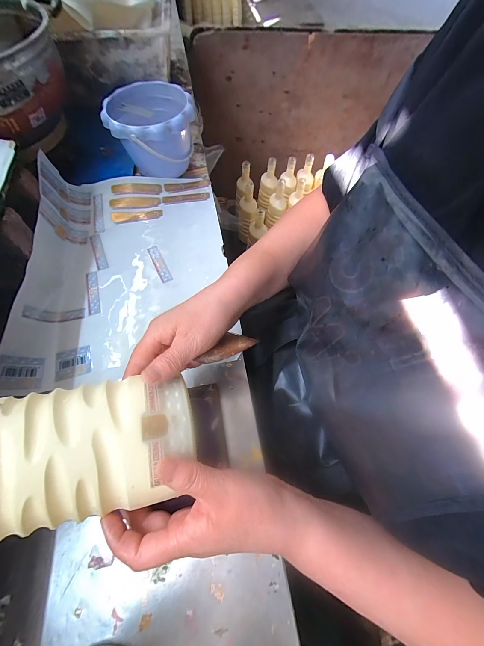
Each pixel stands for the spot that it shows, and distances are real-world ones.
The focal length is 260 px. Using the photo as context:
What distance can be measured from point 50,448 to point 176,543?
0.115 m

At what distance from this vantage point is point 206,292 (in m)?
0.252

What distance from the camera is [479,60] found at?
0.461 ft

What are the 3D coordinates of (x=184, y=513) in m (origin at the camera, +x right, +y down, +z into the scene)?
(-0.046, 0.154, 0.209)

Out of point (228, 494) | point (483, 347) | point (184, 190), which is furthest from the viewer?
point (184, 190)

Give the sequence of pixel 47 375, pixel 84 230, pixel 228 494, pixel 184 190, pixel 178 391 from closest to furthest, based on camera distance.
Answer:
pixel 228 494
pixel 178 391
pixel 47 375
pixel 84 230
pixel 184 190

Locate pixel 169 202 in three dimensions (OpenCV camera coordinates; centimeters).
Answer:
(-14.0, -23.2, 49.7)

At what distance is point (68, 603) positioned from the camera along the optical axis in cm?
26.0

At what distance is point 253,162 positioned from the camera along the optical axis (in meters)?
1.265

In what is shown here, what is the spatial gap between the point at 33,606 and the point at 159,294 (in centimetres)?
37.3

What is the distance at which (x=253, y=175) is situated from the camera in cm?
132.0

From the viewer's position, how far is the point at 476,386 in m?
0.142

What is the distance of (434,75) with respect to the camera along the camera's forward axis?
0.160m

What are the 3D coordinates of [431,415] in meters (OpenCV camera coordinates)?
(0.118, 0.057, 0.159)

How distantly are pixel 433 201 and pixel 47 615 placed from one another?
1.629ft

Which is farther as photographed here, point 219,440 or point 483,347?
point 219,440

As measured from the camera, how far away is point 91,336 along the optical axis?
37.7cm

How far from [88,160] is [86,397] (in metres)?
0.544

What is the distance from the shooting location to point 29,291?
1.210ft

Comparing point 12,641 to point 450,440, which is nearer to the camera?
point 450,440

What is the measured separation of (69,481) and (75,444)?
0.080ft

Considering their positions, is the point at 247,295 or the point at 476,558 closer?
the point at 476,558

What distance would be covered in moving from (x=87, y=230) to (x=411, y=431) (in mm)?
546
